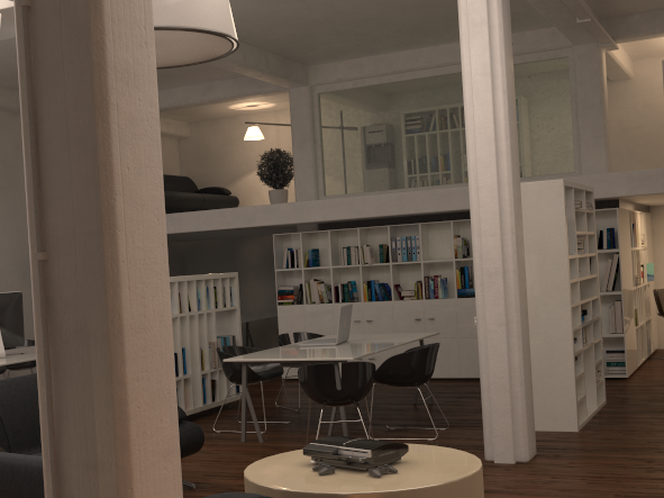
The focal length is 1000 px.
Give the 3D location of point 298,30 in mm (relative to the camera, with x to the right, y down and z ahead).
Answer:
(-495, -3147, 14482)

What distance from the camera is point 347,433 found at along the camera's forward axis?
35.0ft

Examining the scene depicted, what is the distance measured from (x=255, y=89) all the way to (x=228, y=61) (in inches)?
116

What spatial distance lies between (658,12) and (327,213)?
5.69 metres

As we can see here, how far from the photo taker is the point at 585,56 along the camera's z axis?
15.4 metres

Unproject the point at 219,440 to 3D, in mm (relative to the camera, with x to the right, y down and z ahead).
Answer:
(-1294, 2202, 11373)

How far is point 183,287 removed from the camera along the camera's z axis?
507 inches

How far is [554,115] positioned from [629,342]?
3.63 meters

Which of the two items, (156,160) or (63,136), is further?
(156,160)

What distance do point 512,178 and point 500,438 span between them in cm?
243

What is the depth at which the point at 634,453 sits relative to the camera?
377 inches

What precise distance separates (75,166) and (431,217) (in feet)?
42.7

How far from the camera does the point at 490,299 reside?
9.43 meters

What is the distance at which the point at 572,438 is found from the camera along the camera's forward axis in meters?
10.4

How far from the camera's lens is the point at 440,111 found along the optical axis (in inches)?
647

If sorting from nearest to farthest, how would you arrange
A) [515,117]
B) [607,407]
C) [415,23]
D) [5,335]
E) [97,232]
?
1. [97,232]
2. [515,117]
3. [607,407]
4. [5,335]
5. [415,23]

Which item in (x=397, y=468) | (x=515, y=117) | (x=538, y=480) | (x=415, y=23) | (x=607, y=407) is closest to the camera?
(x=397, y=468)

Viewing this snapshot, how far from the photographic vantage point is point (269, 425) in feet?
40.2

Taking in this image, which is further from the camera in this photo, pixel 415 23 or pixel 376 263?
pixel 376 263

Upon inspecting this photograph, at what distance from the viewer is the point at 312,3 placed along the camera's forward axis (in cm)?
1305

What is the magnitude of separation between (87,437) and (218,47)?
4526mm

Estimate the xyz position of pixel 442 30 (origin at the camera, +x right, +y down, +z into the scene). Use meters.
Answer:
(1.64, -3.27, 15.22)

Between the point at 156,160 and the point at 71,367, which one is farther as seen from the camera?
the point at 156,160
